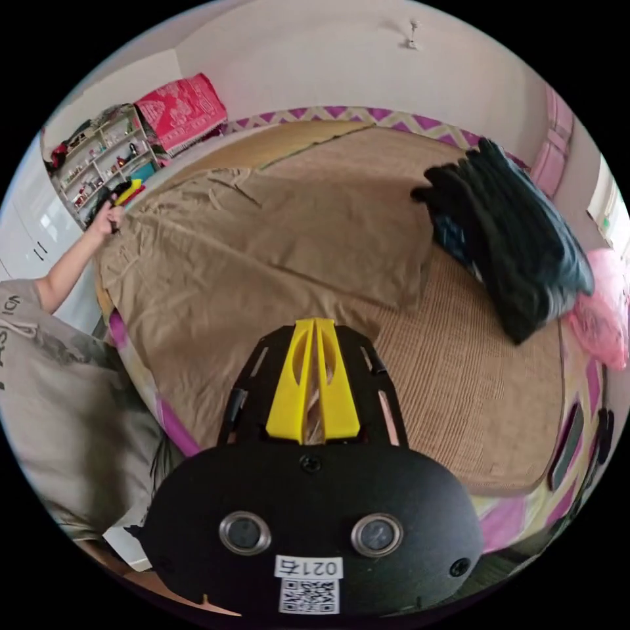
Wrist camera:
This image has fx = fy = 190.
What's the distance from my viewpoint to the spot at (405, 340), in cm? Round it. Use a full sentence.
The camera is separated from the spot at (405, 340) by 24 centimetres.

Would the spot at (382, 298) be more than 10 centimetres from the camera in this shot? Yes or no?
Yes.

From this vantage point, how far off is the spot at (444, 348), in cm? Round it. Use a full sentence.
In this image, the depth of the spot at (444, 348) is roughly 23 centimetres.

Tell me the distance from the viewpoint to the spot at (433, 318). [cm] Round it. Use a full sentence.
Measured from the camera, the spot at (433, 318) is 25 centimetres away.

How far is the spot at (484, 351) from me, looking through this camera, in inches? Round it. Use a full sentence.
Seen from the camera, the spot at (484, 351) lies at a depth of 8 inches.

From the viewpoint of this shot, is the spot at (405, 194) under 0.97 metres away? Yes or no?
Yes.

